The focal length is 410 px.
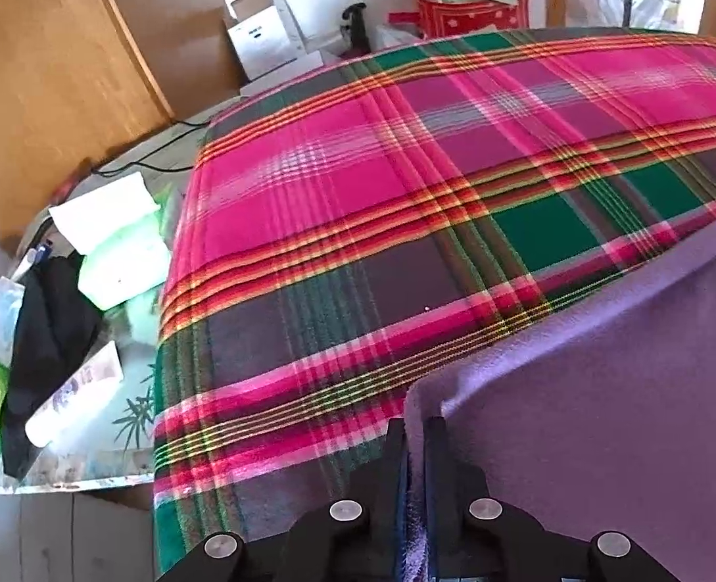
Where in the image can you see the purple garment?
(685, 431)

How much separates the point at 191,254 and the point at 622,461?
223mm

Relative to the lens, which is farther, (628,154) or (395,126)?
(395,126)

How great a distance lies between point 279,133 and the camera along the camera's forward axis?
0.865ft

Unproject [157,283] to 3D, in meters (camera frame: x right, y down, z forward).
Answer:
(-0.219, -0.012, 0.404)

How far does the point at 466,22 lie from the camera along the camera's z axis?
0.811 meters

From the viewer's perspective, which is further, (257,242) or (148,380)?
(148,380)

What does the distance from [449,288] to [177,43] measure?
927 mm

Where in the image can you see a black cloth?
(48, 345)

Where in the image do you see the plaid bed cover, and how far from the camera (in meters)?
(390, 214), 0.193 meters

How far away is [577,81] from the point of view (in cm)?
23.4

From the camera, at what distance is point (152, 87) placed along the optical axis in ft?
2.187

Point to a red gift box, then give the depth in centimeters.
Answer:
(469, 13), 78.8 centimeters

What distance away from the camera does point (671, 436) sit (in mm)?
101

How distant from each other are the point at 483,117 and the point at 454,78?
59mm

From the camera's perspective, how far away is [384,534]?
0.232 feet

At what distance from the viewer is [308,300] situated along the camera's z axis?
0.176 m

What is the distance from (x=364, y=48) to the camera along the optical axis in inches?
42.25

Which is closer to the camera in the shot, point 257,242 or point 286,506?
point 286,506

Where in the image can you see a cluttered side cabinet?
(54, 537)

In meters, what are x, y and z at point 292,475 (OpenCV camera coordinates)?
(-0.026, 0.065, 0.135)

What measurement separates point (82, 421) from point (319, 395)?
347 millimetres
